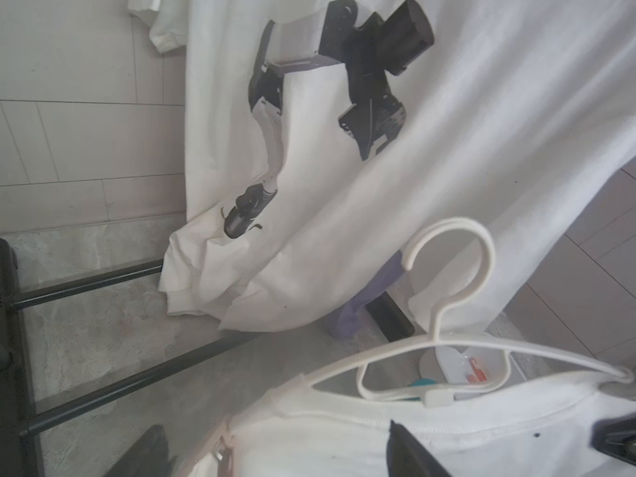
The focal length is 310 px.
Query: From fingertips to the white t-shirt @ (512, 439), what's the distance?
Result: 7.9 inches.
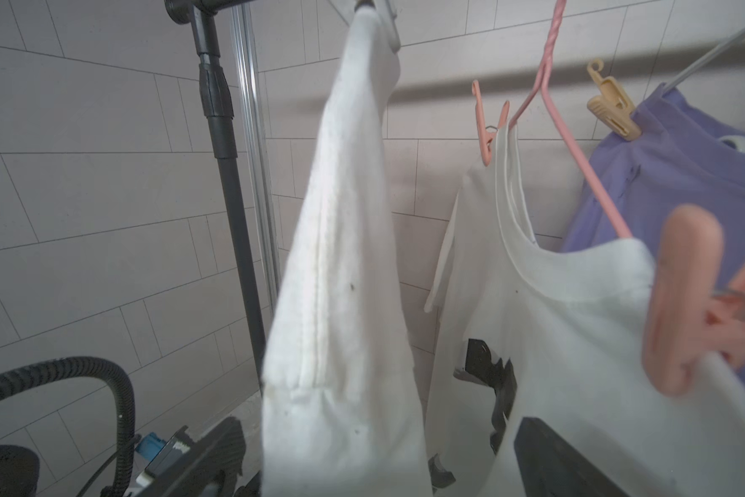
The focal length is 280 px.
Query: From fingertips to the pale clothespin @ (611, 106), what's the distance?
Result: 12.8 inches.
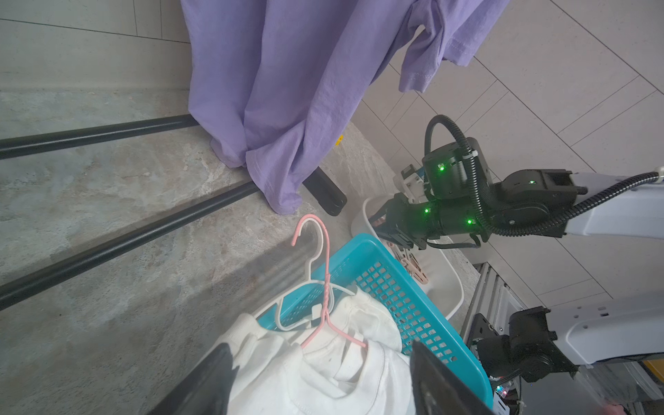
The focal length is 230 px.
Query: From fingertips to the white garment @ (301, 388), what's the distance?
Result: 5.0 inches.
